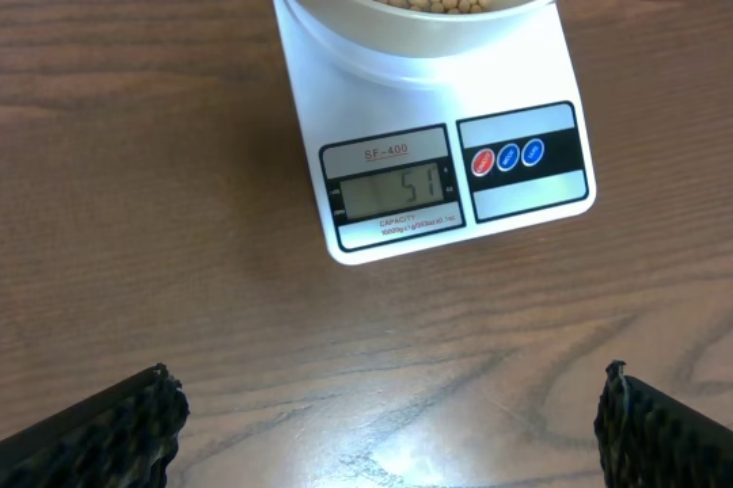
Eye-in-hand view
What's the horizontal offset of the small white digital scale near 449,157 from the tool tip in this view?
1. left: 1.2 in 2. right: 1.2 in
2. right: 1.2 in
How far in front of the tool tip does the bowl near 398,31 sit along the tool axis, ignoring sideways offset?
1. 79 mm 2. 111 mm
2. 111 mm
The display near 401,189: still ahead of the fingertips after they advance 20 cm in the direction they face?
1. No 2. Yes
1. No
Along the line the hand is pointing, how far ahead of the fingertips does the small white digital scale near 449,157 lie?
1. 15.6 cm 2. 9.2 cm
1. 15.6 cm
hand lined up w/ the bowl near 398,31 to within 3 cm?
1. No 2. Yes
1. No
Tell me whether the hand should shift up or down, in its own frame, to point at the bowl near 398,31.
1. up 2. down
1. up
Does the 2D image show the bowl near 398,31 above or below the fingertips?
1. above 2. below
1. above
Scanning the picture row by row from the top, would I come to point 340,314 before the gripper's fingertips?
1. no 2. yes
2. yes
